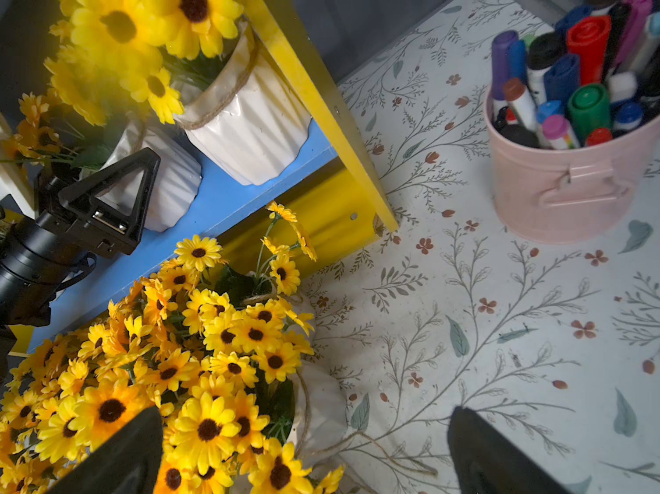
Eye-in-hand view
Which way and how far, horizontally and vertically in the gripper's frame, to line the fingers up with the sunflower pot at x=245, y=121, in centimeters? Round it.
left 5 centimeters; up 8 centimeters
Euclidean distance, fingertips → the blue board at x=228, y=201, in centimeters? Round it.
22 centimeters
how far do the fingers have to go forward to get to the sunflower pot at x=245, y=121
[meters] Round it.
0.17 meters
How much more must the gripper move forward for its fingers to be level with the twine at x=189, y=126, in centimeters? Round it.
17 centimeters
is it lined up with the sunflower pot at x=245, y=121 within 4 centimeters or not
nope
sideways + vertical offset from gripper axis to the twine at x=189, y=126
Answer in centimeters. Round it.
left 9 centimeters; up 7 centimeters
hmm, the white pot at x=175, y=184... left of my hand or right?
left
